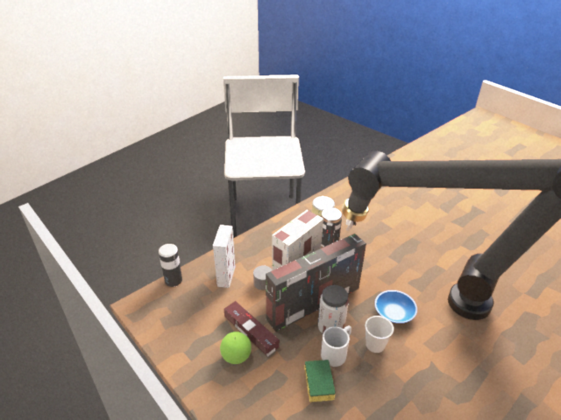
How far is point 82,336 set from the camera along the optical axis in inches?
45.64

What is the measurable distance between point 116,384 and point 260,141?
2.020 meters

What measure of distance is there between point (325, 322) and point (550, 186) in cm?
62.5

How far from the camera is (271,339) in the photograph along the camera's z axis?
1.244 metres

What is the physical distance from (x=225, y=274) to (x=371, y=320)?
43.4cm

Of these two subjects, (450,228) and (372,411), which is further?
(450,228)

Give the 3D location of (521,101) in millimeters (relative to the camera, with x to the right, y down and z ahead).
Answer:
(1111, -504, 2201)

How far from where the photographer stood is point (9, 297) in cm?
250.4

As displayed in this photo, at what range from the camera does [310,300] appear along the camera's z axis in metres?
1.313

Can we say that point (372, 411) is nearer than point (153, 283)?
Yes

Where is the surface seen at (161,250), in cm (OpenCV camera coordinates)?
(-33.8, 11.6, 135.6)

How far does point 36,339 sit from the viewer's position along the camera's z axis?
7.549 feet

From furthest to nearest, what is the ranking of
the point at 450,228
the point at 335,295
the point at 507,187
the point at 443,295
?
the point at 450,228 → the point at 443,295 → the point at 335,295 → the point at 507,187

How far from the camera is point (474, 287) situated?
1.278 metres

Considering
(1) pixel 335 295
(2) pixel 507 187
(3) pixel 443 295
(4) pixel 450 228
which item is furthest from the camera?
(4) pixel 450 228

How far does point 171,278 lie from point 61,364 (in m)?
1.168

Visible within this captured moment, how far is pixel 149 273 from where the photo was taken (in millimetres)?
2645

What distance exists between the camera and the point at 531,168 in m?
1.052

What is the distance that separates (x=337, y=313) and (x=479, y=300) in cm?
39.8

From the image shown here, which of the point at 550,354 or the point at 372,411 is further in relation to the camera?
the point at 550,354

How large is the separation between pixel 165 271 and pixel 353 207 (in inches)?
22.79

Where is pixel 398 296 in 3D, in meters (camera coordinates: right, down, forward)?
(0.342, 0.251, 1.384)

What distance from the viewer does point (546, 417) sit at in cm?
112.0
